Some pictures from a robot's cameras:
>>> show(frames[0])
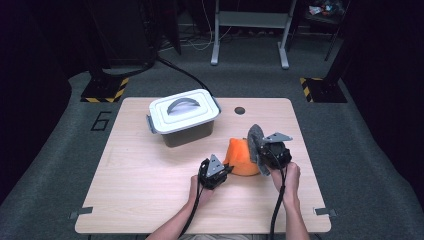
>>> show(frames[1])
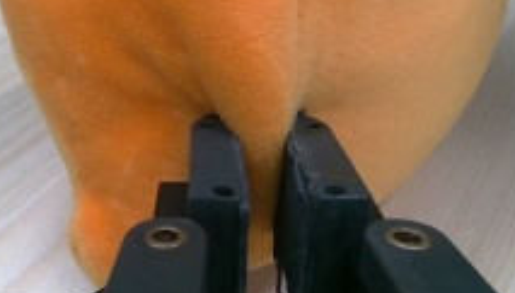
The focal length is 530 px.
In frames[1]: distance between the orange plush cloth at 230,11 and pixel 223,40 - 13 mm
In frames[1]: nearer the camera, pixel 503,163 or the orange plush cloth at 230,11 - the orange plush cloth at 230,11
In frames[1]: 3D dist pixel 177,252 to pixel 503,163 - 142 mm
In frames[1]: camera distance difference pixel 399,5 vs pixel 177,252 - 53 mm
